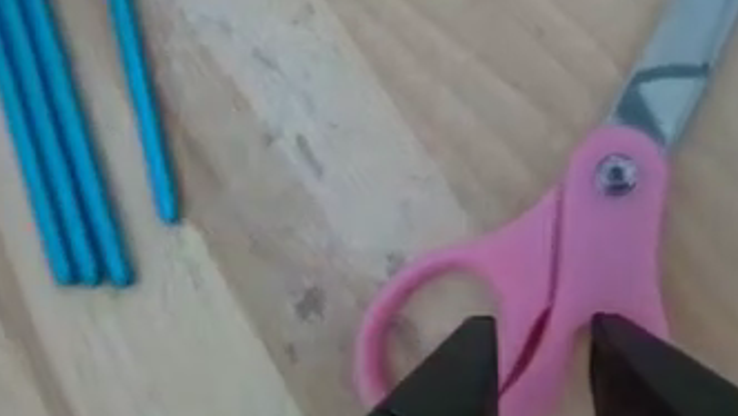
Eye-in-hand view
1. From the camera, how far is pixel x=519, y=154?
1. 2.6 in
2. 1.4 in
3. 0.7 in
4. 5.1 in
4
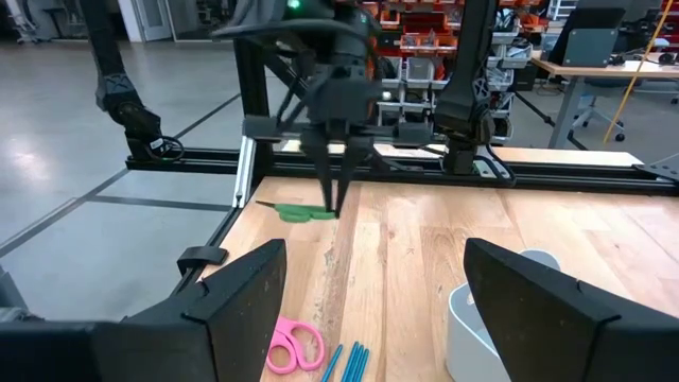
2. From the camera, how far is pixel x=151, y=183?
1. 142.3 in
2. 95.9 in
2
